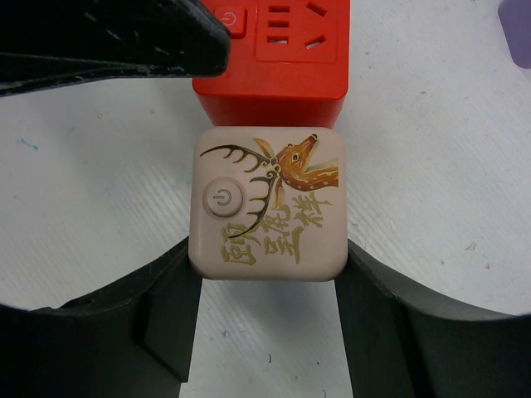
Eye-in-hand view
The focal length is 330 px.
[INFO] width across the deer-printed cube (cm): 5.4
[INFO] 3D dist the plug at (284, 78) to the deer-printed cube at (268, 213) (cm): 5.1
